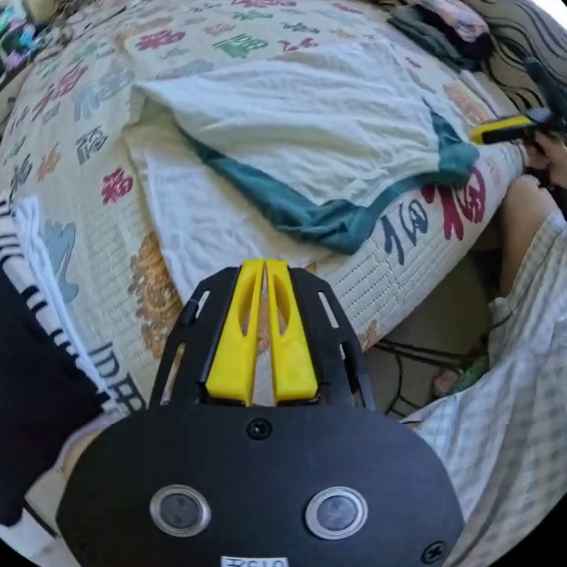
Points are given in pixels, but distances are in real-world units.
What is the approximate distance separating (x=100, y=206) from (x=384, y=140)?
39.3cm

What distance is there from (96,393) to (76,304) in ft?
0.349

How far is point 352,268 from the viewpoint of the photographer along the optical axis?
0.750 ft

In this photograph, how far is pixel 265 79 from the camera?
25.2 centimetres

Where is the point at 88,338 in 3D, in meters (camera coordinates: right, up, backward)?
(-0.221, -0.071, -0.190)

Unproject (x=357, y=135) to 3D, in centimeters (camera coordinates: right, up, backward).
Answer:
(10.5, 19.6, -24.7)

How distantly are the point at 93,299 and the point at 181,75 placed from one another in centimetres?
38.3

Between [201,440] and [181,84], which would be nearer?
[201,440]

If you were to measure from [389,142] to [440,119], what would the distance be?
17.5 cm

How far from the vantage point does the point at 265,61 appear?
10.06 inches

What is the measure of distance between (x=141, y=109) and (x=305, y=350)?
0.356 m

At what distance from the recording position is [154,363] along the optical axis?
0.651 ft

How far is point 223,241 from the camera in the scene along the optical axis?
21.4 centimetres

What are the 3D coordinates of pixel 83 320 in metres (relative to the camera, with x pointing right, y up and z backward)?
(-0.230, -0.052, -0.191)

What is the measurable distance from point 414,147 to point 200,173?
1.009 ft

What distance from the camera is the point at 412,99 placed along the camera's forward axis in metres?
0.276

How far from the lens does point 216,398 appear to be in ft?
0.212

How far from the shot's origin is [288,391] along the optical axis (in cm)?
6.6

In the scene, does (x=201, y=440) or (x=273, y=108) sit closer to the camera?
(x=201, y=440)

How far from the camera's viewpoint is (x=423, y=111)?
274 mm

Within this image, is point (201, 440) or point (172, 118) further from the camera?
point (172, 118)
